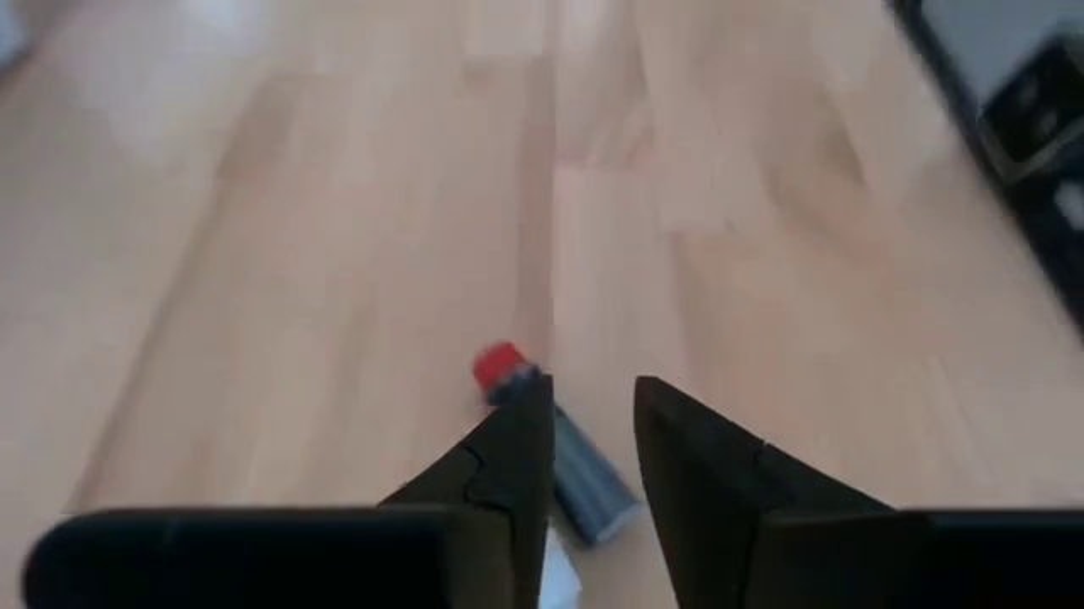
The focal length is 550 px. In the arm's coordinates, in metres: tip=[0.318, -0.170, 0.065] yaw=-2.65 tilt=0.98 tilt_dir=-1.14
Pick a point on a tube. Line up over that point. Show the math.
Tube: pixel (568, 466)
Spot straight below the gripper: (567, 492)
Offset right in the image ≈ 0.001 m
Offset up in the image ≈ 0.008 m
Image right, in the arm's axes = (cos(yaw), sin(yaw)) = (cos(-2.65), sin(-2.65)) = (-0.882, -0.472)
Image up, in the arm's axes = (-sin(yaw), cos(yaw)) = (0.472, -0.882)
Move = offset right × image right + offset up × image up = 0.001 × (-0.882, -0.472) + 0.008 × (0.472, -0.882) = (0.003, -0.008) m
Target = tip + move = (0.318, -0.170) + (0.003, -0.008) = (0.321, -0.178) m
Distance to move = √(0.003² + (-0.008)²) = 0.009 m
Lined up before the move (within 0.02 m)? 0.009 < 0.02, so yes
